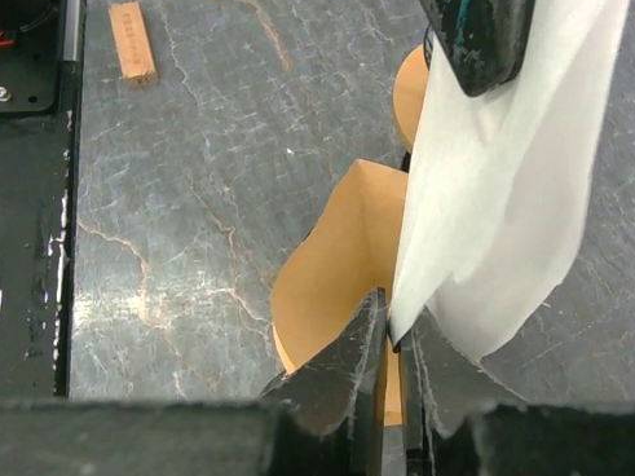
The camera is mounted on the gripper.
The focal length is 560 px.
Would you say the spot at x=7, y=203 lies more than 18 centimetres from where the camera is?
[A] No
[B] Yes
[B] Yes
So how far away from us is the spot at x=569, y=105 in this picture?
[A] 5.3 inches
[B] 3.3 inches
[B] 3.3 inches
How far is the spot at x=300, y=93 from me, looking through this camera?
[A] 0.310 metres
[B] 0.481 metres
[B] 0.481 metres
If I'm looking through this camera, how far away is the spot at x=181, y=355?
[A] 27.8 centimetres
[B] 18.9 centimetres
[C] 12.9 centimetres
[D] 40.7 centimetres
[D] 40.7 centimetres
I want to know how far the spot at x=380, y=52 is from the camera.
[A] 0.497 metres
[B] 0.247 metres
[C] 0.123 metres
[A] 0.497 metres
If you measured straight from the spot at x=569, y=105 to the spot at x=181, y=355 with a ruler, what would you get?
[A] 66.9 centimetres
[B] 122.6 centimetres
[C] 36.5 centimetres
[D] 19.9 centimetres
[C] 36.5 centimetres
